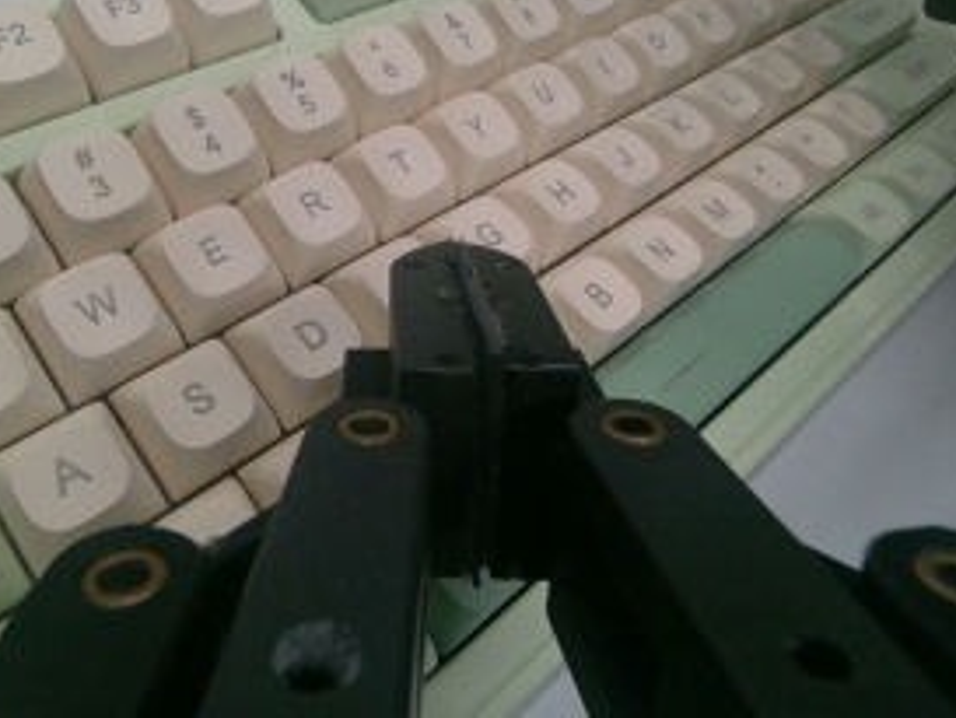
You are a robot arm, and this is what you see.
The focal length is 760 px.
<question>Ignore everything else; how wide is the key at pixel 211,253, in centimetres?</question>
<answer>1.6 centimetres</answer>
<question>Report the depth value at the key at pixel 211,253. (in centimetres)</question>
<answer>11.5 centimetres</answer>
